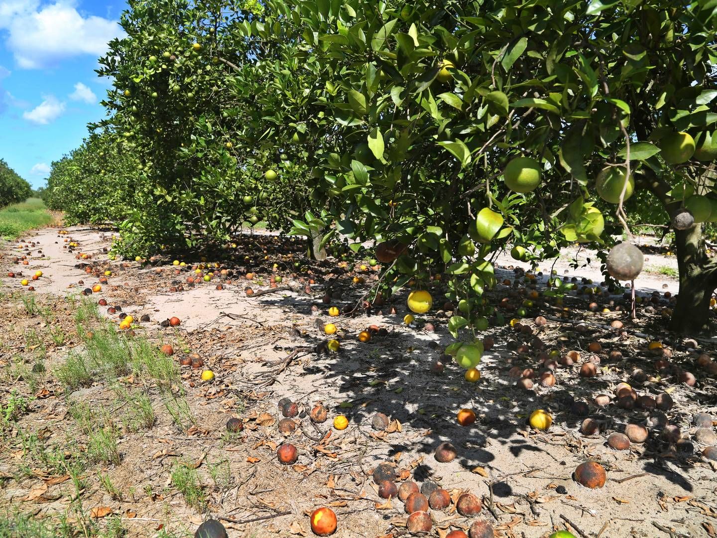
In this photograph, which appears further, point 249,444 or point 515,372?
point 515,372

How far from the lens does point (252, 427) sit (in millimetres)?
3402

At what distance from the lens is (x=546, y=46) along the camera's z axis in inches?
81.3

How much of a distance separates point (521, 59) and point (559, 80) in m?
0.51

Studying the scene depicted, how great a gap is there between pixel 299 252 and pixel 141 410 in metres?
7.69

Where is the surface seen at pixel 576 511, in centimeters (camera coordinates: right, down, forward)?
(118, 132, 246)

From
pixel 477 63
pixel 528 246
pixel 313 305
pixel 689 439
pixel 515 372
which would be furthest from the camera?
pixel 313 305

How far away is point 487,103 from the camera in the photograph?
177 centimetres

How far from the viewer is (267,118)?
445cm

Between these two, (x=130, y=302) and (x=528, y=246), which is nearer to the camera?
(x=528, y=246)

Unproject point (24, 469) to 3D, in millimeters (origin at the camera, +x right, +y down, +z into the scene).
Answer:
(-2092, 1251, 2836)

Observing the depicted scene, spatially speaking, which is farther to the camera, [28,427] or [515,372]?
[515,372]

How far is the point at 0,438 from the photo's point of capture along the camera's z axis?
3244 mm

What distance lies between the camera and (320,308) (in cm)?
676

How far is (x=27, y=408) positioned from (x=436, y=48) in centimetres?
405

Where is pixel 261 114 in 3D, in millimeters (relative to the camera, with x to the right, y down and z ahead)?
(-1177, -1879, 5508)

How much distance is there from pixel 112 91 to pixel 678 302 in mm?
10075

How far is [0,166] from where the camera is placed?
47969mm

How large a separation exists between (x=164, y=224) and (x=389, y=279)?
671 centimetres

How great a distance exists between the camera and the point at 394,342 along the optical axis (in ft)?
16.9

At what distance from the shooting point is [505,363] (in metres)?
4.54

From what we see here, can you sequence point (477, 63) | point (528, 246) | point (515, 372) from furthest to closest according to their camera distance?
point (528, 246)
point (515, 372)
point (477, 63)

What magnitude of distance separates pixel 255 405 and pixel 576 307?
5064 millimetres
